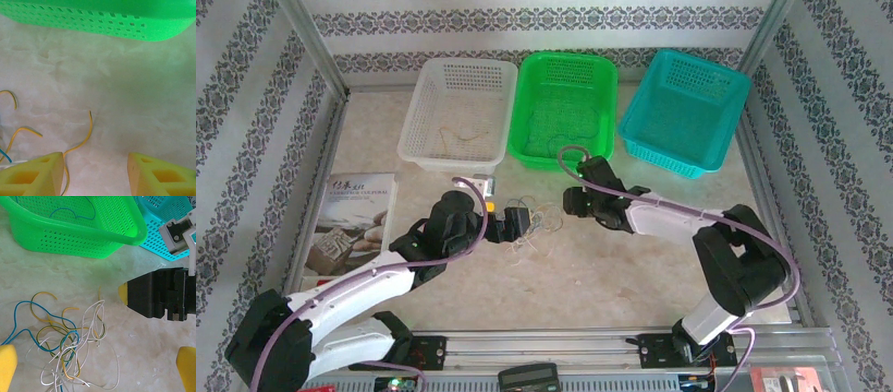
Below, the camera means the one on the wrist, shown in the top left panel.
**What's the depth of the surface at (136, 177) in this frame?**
7.7 cm.

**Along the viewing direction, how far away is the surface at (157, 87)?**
13.8 cm.

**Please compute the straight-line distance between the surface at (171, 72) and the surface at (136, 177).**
9.7 cm.

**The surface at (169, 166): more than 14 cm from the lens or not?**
No.

